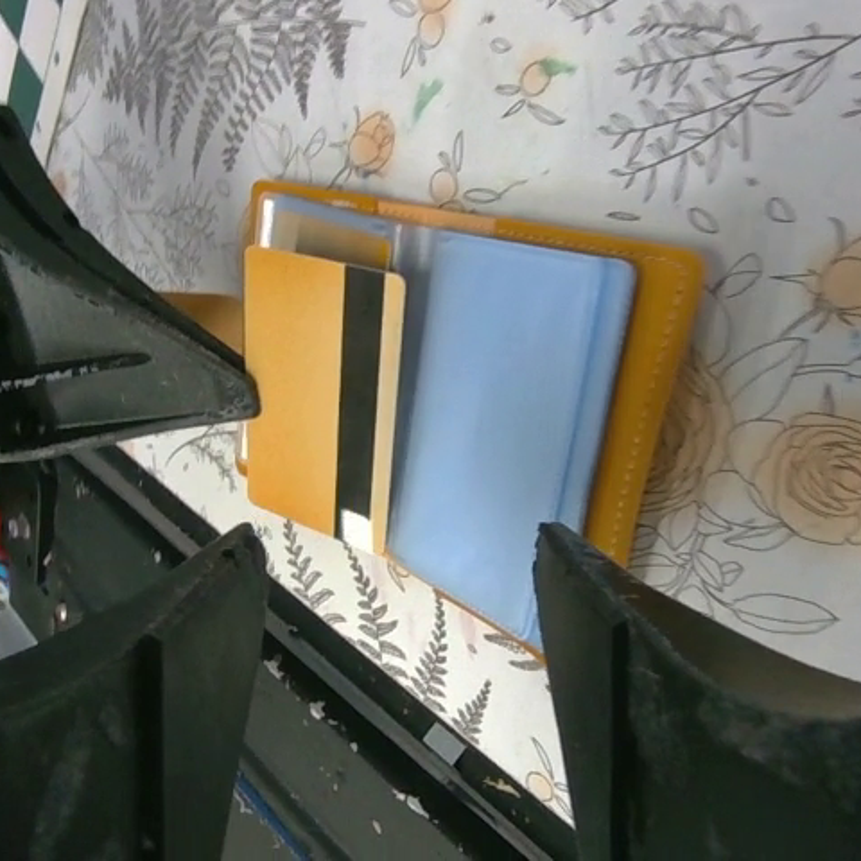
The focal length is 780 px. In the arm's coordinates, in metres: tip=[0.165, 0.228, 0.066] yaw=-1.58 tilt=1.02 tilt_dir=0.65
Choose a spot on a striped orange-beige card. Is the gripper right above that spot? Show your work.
Striped orange-beige card: pixel (325, 305)
Spot straight below the gripper: (547, 496)
Error right in the picture ≈ -0.066 m
Error up in the picture ≈ 0.046 m
Picture right, in the arm's axes = (cos(yaw), sin(yaw)) = (cos(-1.58), sin(-1.58)) = (-0.009, -1.000)
Picture up, in the arm's axes = (-sin(yaw), cos(yaw)) = (1.000, -0.009)
Move = error right · picture right + error up · picture up = -0.066 · (-0.009, -1.000) + 0.046 · (1.000, -0.009) = (0.047, 0.066) m
Goal = tip + move = (0.165, 0.228) + (0.047, 0.066) = (0.212, 0.294) m
Length of the move = √(0.047² + 0.066²) = 0.081 m
Lined up (within 0.02 m)? 0.081 ≥ 0.02, so no
